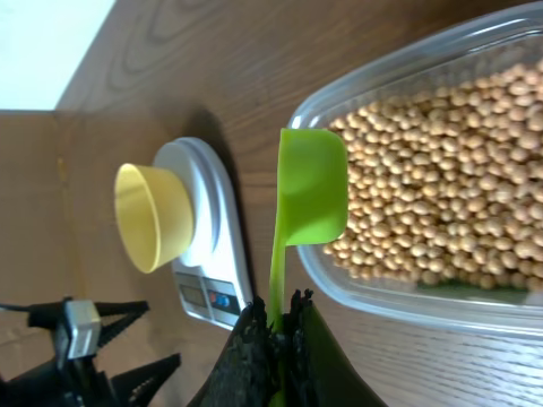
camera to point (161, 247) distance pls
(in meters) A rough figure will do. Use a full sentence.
The range from the camera to point (161, 247) is 0.35 metres.
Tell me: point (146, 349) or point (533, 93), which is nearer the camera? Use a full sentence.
Of point (146, 349) and point (533, 93), nearest the camera position is point (533, 93).
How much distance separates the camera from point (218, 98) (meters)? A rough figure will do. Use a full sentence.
From the lens, point (218, 98) is about 0.39 metres away.
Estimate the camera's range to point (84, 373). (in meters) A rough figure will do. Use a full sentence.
From the lens, point (84, 373) is about 0.36 metres away.
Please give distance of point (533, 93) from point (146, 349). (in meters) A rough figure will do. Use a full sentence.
In the real scene, point (533, 93) and point (146, 349) are separated by 0.72 metres, point to point.
